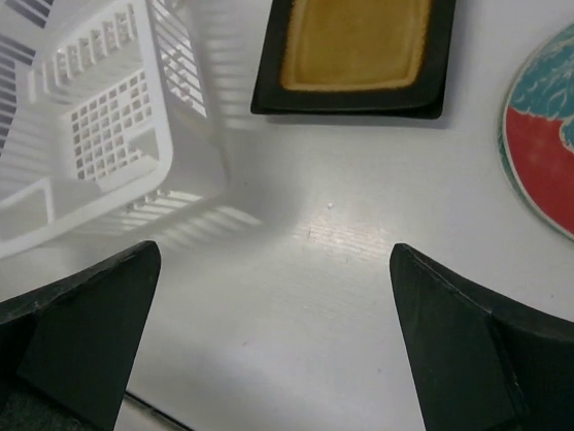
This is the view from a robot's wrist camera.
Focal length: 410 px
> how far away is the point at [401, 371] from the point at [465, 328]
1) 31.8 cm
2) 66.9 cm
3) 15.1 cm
1) 31.8 cm
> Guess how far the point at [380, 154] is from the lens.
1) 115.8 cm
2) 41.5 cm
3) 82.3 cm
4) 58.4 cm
2) 41.5 cm
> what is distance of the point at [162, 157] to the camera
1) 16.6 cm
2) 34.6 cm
2) 34.6 cm
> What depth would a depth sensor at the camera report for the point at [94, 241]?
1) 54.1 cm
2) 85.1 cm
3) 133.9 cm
1) 54.1 cm
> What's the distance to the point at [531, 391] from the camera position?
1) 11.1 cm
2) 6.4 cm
2) 6.4 cm
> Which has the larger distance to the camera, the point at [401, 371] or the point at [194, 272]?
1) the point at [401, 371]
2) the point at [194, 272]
2) the point at [194, 272]
